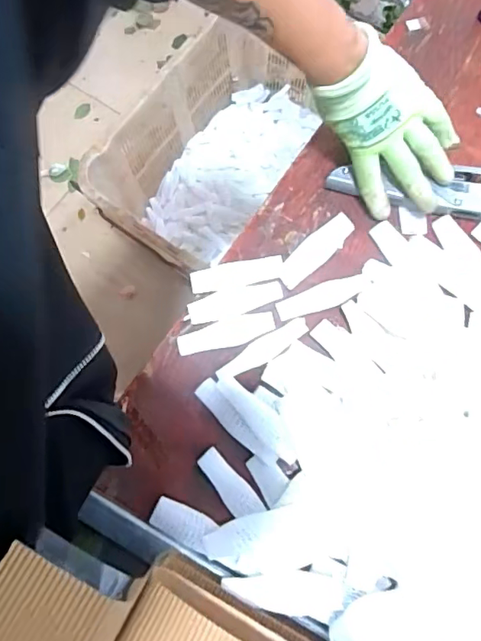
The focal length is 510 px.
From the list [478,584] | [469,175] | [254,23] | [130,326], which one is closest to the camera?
[254,23]

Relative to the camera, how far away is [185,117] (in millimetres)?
1258

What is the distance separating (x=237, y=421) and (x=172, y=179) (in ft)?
3.338

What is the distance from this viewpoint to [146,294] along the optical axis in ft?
4.587

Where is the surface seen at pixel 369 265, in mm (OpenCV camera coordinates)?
(124, -55, 482)

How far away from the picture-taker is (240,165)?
4.388ft

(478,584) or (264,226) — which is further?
(264,226)

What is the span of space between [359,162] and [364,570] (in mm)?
340

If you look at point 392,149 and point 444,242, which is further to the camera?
point 444,242

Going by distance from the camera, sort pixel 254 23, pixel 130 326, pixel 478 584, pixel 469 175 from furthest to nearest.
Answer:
pixel 130 326, pixel 469 175, pixel 478 584, pixel 254 23

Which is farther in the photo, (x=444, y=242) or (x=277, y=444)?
(x=444, y=242)

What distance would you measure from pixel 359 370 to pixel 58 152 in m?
1.316

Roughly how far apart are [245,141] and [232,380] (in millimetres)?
1061

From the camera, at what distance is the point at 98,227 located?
56.28 inches

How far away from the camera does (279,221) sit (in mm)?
508

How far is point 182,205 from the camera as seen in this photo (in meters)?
1.312

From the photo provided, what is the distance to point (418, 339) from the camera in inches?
18.24

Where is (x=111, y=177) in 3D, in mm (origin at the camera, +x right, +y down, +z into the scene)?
(-304, -343, 1173)

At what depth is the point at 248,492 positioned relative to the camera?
0.439 metres

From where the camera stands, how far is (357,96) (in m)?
0.405

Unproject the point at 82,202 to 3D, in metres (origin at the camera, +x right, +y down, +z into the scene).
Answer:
(-0.449, -0.343, 1.427)

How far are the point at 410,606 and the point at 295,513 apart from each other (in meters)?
0.109

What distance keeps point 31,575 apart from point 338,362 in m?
0.279
